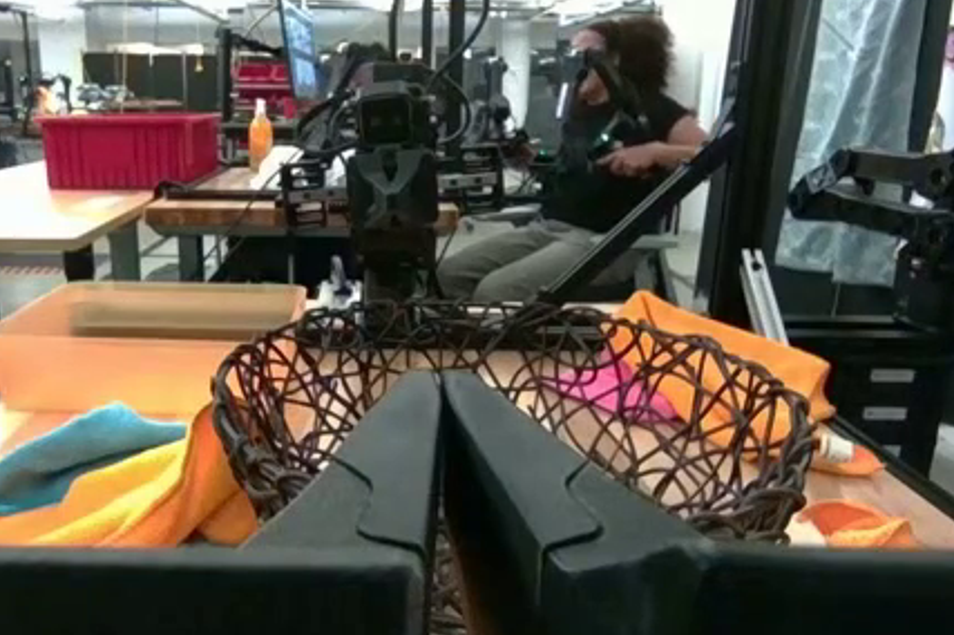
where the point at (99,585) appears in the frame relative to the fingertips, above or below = below
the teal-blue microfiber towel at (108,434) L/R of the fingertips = left
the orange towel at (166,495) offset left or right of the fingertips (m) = 0.13 to the left
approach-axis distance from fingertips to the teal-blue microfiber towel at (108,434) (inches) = 11
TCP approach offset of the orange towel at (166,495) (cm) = 23
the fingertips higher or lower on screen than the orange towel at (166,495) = higher
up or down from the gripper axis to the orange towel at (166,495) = down
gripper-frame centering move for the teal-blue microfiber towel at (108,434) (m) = 0.18 to the left; 0.19 down
